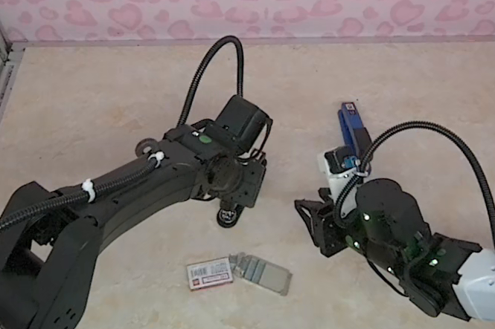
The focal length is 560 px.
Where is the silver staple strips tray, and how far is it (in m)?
(260, 272), 0.900 m
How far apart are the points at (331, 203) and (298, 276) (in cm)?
19.4
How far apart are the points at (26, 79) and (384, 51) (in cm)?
77.6
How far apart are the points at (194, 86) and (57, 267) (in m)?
0.315
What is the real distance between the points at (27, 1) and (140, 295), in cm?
65.4
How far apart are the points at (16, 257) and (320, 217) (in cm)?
39.7
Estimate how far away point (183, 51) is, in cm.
122.3
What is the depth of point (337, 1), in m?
1.188
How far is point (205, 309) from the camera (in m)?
0.866
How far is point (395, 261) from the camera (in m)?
0.675
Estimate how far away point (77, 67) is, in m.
1.195
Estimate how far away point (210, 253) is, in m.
0.920
